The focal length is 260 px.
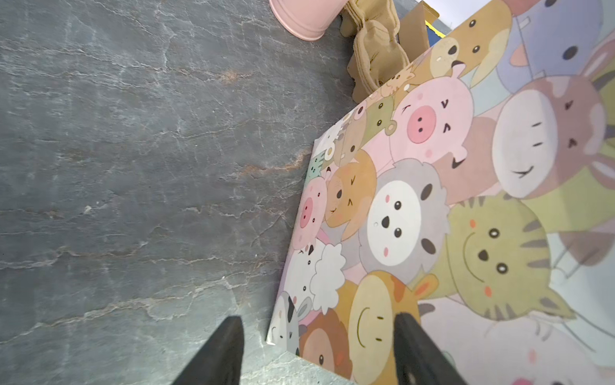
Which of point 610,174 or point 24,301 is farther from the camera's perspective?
point 24,301

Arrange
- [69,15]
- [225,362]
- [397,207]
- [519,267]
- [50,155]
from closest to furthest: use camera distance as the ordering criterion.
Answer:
[225,362]
[519,267]
[397,207]
[50,155]
[69,15]

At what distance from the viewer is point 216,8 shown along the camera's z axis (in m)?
0.296

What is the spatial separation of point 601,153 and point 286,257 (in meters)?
0.224

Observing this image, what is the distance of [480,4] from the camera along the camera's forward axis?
2.094ft

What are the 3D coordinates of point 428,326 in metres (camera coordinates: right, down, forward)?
(0.058, 0.059, 0.127)

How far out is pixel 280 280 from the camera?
0.264 m

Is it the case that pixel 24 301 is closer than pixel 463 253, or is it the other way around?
pixel 463 253

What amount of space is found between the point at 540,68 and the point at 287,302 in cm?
22.2

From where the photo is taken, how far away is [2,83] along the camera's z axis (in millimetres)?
189

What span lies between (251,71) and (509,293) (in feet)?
0.970

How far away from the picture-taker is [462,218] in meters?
0.130

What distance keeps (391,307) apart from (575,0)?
0.163 metres

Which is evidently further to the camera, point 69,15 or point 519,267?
point 69,15

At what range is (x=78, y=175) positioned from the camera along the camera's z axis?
0.200 m

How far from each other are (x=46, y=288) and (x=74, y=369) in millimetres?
52

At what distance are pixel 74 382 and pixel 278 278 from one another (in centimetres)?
15.2

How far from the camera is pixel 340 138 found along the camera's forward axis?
0.254 meters

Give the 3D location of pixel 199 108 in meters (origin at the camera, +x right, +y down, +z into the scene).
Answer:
(-0.106, -0.078, 0.260)

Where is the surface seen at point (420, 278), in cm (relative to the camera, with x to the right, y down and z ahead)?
(5.9, 4.1, 13.8)

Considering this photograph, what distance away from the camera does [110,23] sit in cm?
23.4

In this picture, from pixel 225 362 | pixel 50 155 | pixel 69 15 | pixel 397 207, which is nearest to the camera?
pixel 225 362

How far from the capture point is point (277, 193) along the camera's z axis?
284 millimetres
